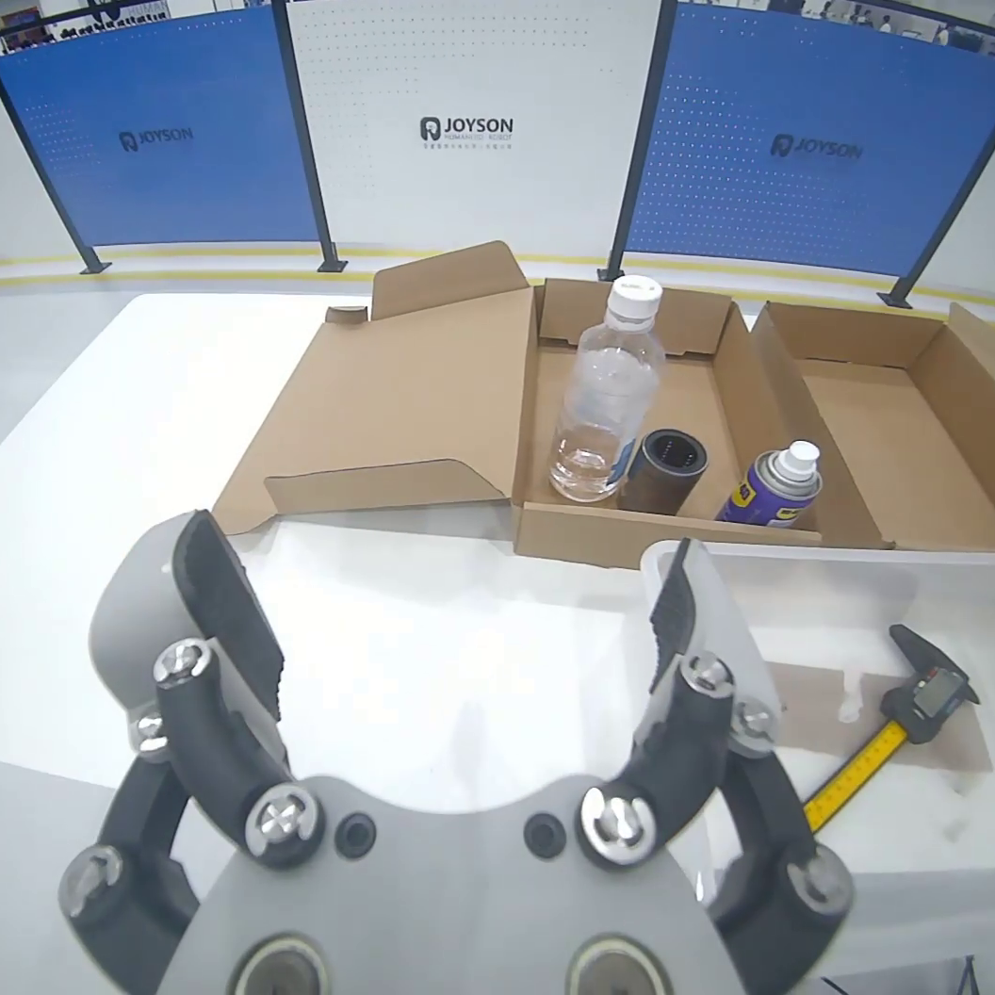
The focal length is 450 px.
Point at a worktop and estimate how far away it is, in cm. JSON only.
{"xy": [91, 451], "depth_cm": 45.8}
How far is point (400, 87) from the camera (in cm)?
180.6
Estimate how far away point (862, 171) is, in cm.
174.6
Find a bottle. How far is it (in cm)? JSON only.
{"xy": [606, 395], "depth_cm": 30.5}
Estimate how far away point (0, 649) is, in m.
0.335
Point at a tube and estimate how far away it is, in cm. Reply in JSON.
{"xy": [670, 466], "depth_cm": 33.2}
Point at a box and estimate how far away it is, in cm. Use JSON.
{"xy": [591, 538], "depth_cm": 33.8}
